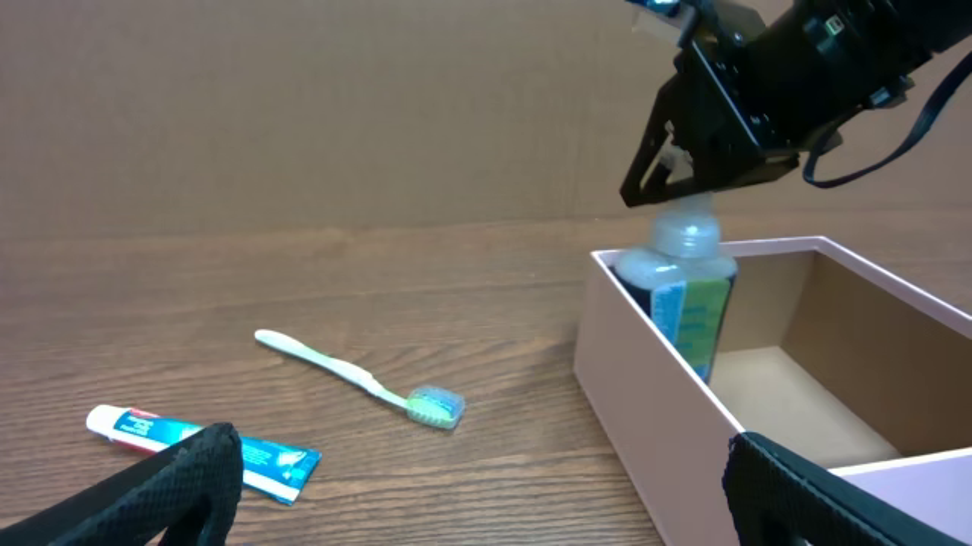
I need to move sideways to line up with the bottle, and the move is 0.113 m right.
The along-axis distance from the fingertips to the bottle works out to 0.193 m.
